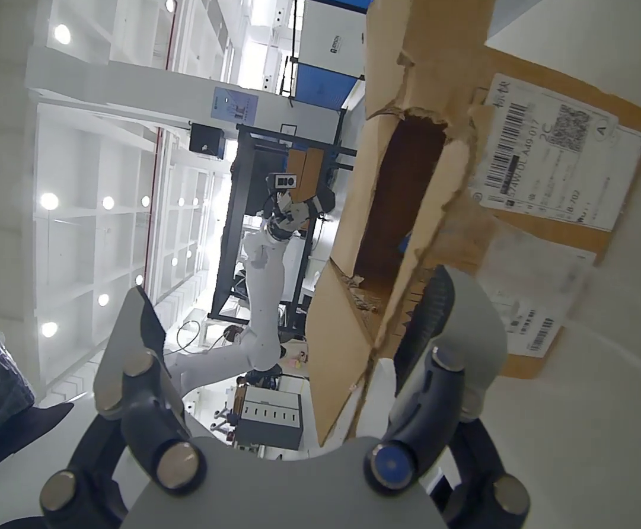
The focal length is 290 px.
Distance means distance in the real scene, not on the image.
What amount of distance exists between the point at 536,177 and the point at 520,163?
0.016m

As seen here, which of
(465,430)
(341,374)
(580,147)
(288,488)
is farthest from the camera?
(341,374)

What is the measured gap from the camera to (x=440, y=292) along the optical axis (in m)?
0.092

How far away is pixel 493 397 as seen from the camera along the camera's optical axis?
31.9cm

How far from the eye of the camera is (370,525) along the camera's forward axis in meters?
0.050

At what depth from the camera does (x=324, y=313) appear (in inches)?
16.42

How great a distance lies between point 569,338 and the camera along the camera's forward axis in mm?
254

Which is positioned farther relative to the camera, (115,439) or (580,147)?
(580,147)

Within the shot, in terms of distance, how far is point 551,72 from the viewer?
0.602 feet

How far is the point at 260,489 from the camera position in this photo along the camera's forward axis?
5.3cm

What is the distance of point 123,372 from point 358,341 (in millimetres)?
227

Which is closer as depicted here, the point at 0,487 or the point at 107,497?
the point at 107,497

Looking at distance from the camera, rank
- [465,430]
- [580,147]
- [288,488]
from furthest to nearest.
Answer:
1. [580,147]
2. [465,430]
3. [288,488]

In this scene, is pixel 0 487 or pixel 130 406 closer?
pixel 130 406

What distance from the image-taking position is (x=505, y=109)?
0.613 ft

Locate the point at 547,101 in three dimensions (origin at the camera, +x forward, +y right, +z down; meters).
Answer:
(0.191, 0.152, -0.108)

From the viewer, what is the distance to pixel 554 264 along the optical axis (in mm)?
228

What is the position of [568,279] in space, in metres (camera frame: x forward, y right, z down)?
(0.235, 0.197, 0.013)

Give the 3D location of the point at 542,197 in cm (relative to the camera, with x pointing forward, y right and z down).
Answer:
(20.9, 15.7, -4.6)

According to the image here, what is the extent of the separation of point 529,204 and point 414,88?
151mm

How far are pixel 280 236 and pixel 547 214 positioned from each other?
553mm

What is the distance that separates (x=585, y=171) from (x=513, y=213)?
62 mm
